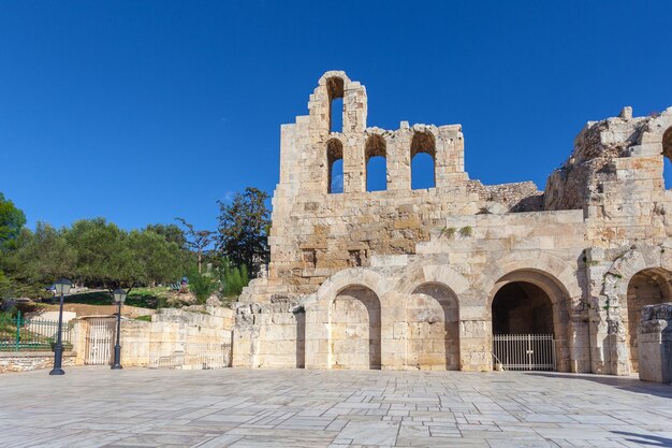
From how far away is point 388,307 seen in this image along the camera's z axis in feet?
54.1

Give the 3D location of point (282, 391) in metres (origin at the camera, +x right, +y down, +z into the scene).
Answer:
(-1.00, 3.16, 9.68)

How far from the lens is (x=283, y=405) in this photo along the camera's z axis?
25.4 ft

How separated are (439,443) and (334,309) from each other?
12.2 m

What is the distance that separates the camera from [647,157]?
1688 cm

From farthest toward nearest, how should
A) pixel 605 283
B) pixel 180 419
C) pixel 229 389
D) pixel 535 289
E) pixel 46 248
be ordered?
pixel 46 248
pixel 535 289
pixel 605 283
pixel 229 389
pixel 180 419

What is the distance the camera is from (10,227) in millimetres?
38594

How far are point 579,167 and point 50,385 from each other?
692 inches

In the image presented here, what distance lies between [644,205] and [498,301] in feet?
23.9

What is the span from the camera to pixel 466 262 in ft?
53.8

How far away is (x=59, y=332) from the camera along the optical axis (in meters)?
14.4

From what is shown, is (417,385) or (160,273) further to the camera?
(160,273)

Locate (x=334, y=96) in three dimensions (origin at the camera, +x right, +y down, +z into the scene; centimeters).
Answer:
(-8, -611, 2455)

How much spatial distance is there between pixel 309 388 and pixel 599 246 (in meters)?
11.0

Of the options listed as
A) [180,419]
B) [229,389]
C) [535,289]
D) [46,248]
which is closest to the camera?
[180,419]

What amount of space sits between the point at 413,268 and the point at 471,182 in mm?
7478

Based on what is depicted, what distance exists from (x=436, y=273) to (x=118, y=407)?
11.0 meters

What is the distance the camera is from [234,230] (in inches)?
1654

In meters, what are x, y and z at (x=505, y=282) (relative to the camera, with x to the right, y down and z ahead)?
(5.42, 1.86, 16.47)

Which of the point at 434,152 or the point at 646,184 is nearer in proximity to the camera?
the point at 646,184

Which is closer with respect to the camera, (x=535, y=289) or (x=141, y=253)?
(x=535, y=289)

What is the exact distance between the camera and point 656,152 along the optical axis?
16.9 m

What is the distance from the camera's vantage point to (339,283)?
55.9 feet
